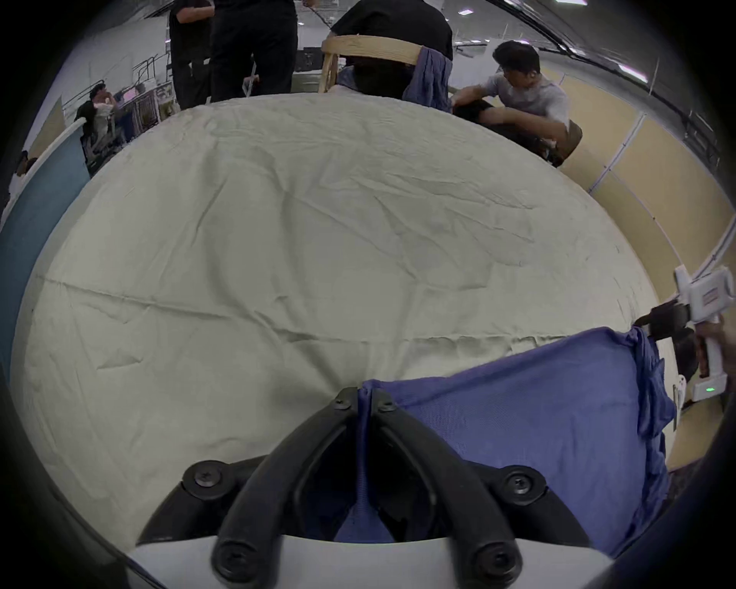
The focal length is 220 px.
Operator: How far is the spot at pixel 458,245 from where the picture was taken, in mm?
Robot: 172 mm
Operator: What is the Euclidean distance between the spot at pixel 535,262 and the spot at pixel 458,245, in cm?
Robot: 10 cm
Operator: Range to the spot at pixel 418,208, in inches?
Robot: 7 in
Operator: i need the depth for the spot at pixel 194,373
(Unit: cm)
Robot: 9 cm
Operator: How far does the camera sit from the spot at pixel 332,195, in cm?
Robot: 18 cm
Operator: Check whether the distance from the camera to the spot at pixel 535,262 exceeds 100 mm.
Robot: yes
